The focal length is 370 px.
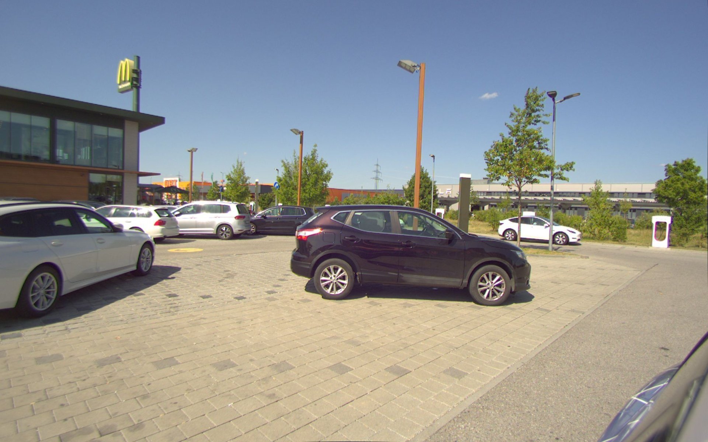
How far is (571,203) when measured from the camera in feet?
210

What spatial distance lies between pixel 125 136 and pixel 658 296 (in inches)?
1560

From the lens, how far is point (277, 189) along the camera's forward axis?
964 inches

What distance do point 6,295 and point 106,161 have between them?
35174mm

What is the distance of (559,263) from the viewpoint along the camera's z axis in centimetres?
1152

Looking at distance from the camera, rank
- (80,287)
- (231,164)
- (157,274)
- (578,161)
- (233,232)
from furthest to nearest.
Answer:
(231,164), (233,232), (578,161), (157,274), (80,287)

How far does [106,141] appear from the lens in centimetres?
3353

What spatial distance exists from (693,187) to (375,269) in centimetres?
2810

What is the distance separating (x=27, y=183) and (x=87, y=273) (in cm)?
3302

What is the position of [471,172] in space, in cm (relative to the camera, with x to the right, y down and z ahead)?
(541, -186, 1615)

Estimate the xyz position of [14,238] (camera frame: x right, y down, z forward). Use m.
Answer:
(-4.07, 0.25, 4.45)

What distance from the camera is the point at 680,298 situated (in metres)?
6.90

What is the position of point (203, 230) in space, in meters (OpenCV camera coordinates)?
(-6.45, 0.59, 16.20)

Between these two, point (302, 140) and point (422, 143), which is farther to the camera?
point (302, 140)

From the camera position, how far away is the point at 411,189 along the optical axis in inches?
1484

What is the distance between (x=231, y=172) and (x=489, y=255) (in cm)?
2687

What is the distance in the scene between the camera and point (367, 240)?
6.10 metres

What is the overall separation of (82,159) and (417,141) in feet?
110

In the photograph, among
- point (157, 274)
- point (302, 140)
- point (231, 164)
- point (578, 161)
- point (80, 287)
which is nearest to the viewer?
point (80, 287)

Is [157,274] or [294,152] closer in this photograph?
[157,274]

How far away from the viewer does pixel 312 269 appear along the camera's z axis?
610cm

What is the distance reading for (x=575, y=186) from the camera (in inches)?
3105
